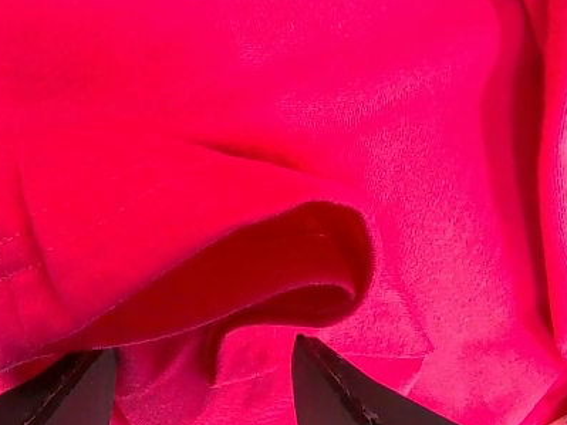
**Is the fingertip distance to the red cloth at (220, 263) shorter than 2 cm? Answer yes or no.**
No

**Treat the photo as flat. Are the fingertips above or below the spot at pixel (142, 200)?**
Below

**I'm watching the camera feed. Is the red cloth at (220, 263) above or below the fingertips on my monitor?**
Above

